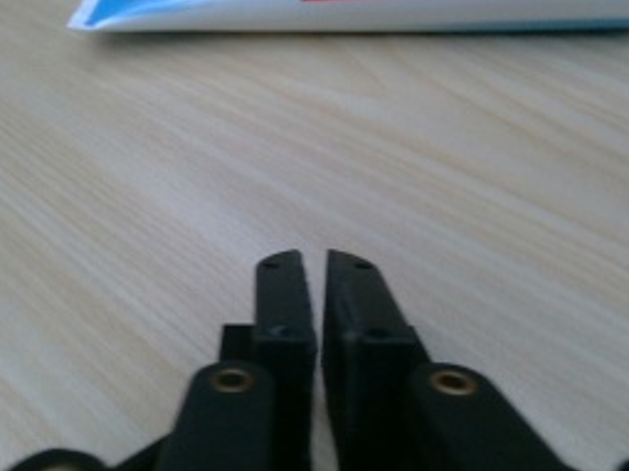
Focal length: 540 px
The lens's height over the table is 12.1 centimetres.
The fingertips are 2.0 centimetres off the table.
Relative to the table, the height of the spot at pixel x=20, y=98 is 0.0 centimetres.
